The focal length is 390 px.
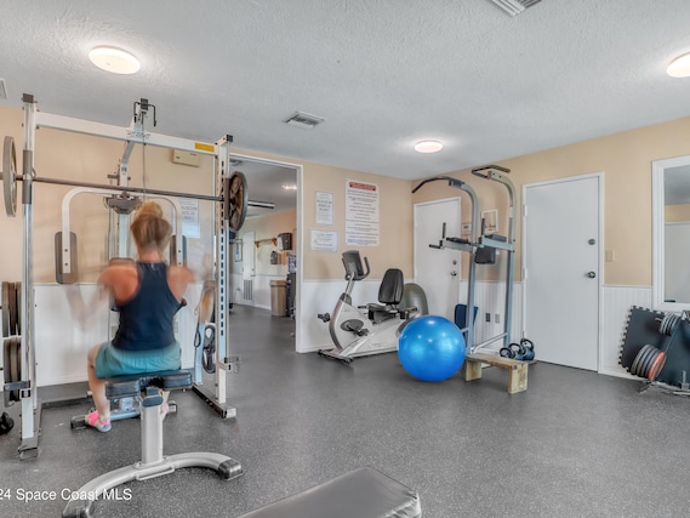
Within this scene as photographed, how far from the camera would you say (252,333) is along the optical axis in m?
6.57

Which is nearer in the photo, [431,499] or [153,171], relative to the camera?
[431,499]

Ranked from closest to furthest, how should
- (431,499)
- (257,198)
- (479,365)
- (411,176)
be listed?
(431,499) < (479,365) < (411,176) < (257,198)

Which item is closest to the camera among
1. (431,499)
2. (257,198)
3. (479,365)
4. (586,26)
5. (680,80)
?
(431,499)

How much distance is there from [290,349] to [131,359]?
338 centimetres

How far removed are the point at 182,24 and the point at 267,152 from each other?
8.18 ft

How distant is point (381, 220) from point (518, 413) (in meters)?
3.60

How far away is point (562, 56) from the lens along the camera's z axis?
2.57 m

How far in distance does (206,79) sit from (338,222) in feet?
9.20

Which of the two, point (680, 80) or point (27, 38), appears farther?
point (680, 80)

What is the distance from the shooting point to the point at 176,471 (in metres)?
2.10

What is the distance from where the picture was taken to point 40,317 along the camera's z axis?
3.61m

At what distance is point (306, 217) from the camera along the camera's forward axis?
5.15m

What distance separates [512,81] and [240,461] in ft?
10.3

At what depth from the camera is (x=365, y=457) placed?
87.1 inches

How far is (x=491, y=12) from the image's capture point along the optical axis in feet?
7.06

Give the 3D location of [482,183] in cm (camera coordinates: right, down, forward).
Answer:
(184, -101, 523)

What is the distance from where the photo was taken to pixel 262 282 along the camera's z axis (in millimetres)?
10413

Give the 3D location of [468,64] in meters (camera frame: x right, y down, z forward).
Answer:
(0.86, -1.34, 2.71)

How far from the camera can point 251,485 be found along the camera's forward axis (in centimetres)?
194

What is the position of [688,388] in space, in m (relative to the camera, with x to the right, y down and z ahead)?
(2.94, 1.11, 3.30)

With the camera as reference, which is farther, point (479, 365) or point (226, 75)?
point (479, 365)

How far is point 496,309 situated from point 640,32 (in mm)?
3406
